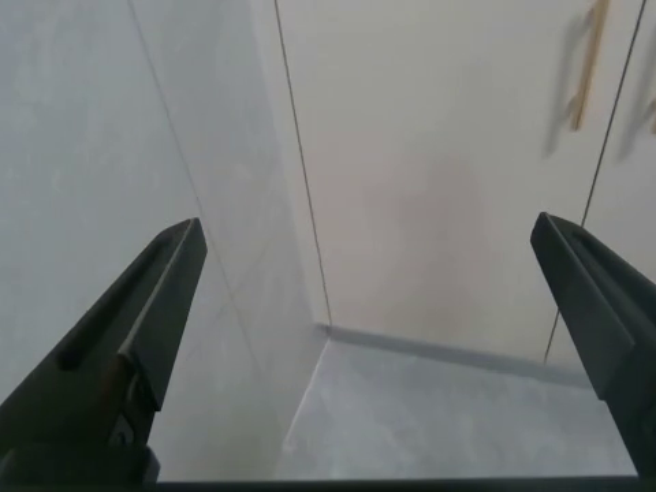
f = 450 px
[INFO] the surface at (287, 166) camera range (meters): 0.73
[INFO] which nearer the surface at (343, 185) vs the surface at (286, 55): surface at (286, 55)
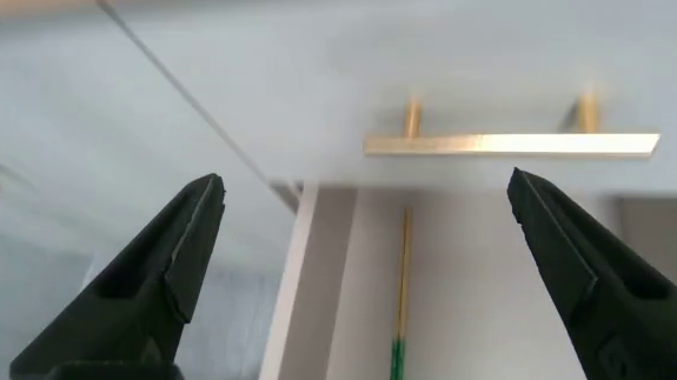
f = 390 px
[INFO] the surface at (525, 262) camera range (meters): 0.47
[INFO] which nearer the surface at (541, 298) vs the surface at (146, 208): surface at (541, 298)
